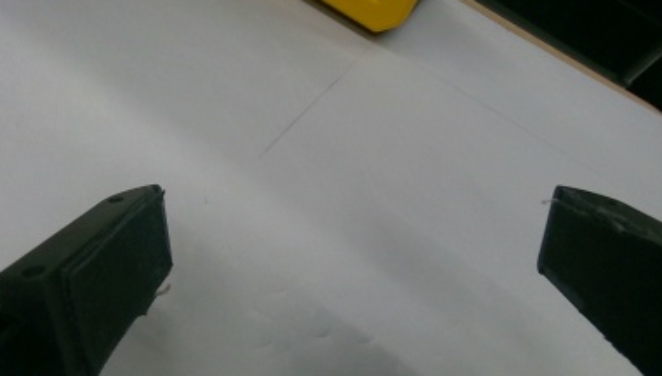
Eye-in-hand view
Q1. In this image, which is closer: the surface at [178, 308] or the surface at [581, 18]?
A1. The surface at [178, 308].

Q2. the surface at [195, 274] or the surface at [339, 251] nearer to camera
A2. The surface at [195, 274].

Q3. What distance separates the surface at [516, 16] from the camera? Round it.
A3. 54 inches.

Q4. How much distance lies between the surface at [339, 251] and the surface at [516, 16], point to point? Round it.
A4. 61 inches.

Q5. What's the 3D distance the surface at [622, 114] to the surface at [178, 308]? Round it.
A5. 14 inches.

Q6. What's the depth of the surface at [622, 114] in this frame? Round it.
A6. 12 inches.

